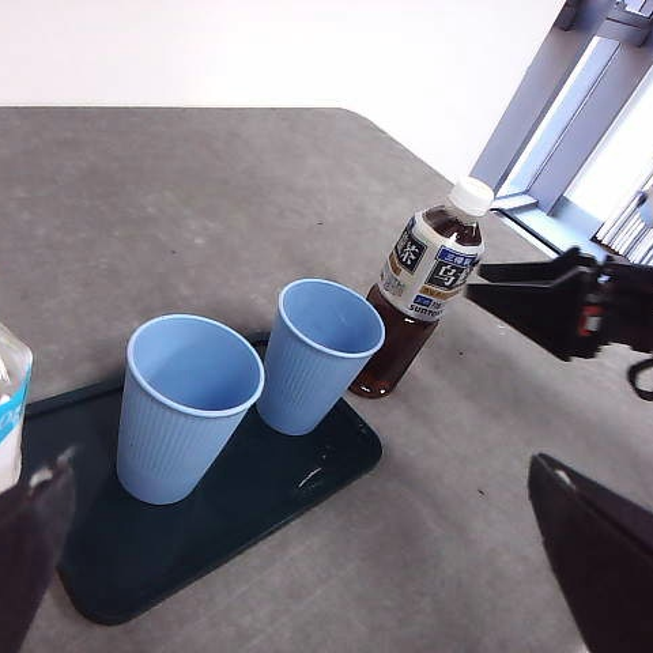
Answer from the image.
Would going 900mm forward leave the gripper's fingertips short of the dark bottle? -> No
What camera-frame translation would place the tray at (134,551) exactly where the dark bottle at (436,252) is (left/right, up/down, forward/back)? -> 205mm right / 195mm up / 82mm forward
